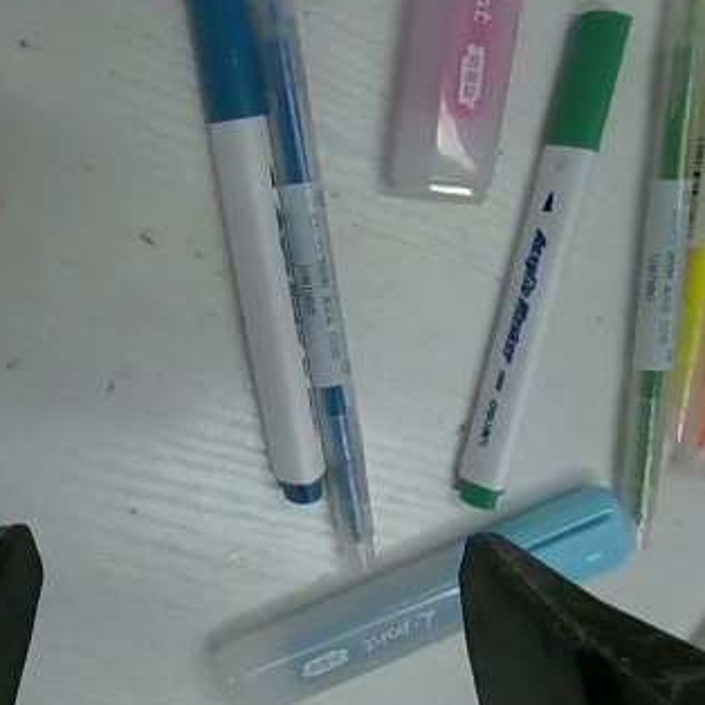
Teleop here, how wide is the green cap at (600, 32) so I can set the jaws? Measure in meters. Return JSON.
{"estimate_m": 0.013}
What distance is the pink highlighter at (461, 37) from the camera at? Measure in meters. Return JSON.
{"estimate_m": 0.189}
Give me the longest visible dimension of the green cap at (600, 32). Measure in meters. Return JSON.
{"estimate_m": 0.031}
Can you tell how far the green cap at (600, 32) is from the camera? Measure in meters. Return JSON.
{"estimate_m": 0.200}
